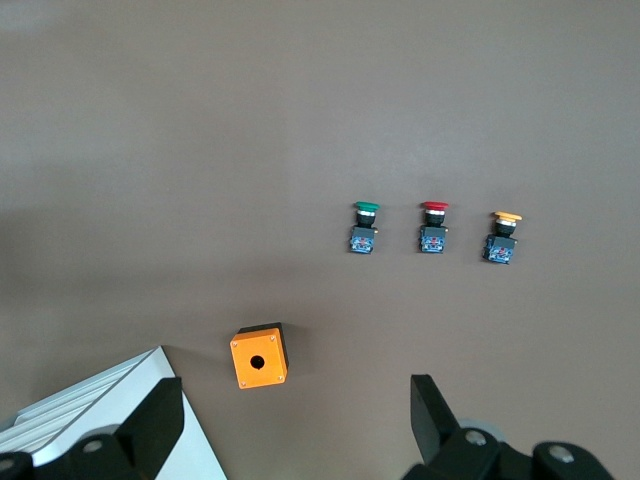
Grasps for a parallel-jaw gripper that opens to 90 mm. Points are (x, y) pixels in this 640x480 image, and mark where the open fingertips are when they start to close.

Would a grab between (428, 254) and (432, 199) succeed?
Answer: Yes

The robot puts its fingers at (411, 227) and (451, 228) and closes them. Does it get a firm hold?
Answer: Yes

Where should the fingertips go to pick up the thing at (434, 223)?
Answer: [[413, 226], [449, 228]]

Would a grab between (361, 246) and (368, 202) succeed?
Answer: No

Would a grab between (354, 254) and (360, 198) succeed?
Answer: Yes

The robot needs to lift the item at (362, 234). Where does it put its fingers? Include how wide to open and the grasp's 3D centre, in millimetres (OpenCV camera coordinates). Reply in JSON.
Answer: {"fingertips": [[347, 225], [381, 230]], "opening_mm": 54, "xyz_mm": [67, -22, 619]}

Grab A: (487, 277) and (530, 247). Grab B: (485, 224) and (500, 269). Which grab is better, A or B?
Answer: B

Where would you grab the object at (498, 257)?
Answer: [[482, 222], [518, 256]]

